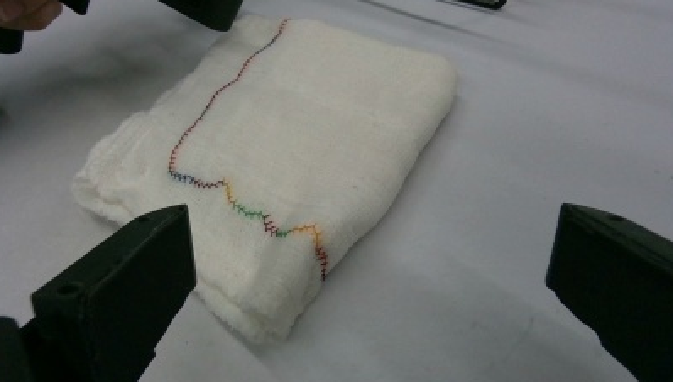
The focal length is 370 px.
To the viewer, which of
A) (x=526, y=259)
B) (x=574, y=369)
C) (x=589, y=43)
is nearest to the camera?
(x=574, y=369)

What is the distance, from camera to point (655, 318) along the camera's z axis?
0.064 metres

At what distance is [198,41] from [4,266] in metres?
0.166

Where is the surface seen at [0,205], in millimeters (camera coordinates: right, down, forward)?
(-171, 7, 186)

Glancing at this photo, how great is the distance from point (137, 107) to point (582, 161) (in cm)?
22.8

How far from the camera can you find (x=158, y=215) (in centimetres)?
8.1

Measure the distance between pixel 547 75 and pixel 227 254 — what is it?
0.546ft

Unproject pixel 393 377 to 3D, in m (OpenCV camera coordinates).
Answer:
(0.018, 0.058, 0.114)

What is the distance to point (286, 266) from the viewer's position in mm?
119

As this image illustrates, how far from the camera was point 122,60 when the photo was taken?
246mm

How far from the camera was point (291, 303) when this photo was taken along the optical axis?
12.0 cm

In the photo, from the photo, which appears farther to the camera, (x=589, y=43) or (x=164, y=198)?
(x=589, y=43)

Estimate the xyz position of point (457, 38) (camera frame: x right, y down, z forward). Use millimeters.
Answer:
(67, -84, 202)

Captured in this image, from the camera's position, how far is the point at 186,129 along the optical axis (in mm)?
172

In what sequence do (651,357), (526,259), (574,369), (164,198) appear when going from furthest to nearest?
(164,198) → (526,259) → (574,369) → (651,357)

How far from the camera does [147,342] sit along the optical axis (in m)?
0.069

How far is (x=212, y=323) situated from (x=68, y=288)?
82 mm

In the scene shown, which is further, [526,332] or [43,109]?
[43,109]

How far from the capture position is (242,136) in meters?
0.162

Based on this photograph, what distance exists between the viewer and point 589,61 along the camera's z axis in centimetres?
17.6

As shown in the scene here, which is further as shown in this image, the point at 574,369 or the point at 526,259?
the point at 526,259

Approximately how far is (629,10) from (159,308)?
0.252m

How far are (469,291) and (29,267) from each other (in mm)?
184
